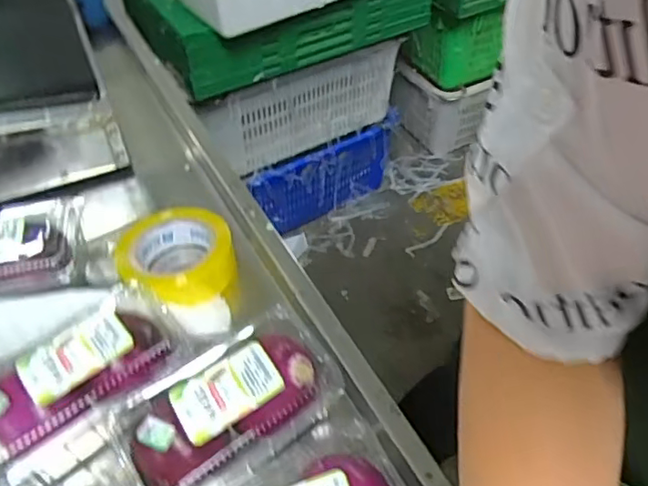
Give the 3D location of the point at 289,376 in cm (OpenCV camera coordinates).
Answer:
(-2.6, 11.0, 49.9)

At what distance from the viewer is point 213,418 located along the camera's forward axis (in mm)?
477

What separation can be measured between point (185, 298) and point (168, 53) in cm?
77.3

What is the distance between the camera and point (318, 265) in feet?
5.298

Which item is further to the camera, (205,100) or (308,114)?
(308,114)

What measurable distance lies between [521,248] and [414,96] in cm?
158.2

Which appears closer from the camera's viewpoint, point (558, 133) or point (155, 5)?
point (558, 133)

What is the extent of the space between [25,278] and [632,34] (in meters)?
0.578

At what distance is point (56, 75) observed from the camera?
1333 millimetres

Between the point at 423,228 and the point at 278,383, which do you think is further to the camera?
the point at 423,228

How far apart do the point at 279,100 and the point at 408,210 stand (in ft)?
2.006

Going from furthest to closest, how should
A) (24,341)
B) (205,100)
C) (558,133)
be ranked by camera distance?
(205,100)
(24,341)
(558,133)

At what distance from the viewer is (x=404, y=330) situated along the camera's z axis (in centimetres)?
151.5

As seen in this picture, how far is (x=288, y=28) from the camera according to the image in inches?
43.61

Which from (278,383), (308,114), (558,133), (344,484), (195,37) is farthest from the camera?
(308,114)

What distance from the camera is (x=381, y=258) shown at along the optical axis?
65.05 inches

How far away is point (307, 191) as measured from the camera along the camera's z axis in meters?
1.586

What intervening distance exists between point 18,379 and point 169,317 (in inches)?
4.84

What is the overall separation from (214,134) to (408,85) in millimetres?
689

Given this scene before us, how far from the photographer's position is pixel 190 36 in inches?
39.96

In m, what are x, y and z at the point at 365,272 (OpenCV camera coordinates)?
(0.121, 0.079, 1.618)

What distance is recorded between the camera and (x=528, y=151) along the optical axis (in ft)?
0.678

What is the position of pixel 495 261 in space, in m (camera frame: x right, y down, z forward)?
(0.079, 0.008, 0.256)
